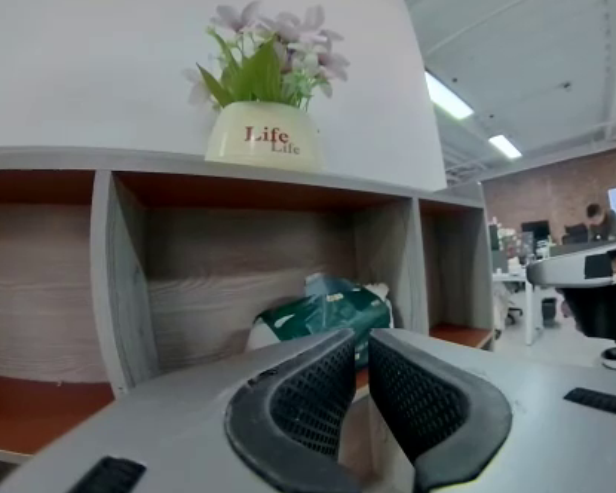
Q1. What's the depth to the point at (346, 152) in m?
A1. around 0.37 m

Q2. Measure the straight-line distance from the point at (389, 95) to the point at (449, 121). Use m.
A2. around 3.09 m

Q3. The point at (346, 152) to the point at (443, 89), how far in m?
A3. around 1.90 m

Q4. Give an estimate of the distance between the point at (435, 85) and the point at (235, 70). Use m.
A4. around 2.01 m

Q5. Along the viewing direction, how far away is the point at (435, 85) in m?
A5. around 1.38 m

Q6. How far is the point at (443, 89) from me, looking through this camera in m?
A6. around 1.42 m

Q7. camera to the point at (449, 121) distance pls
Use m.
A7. around 2.50 m

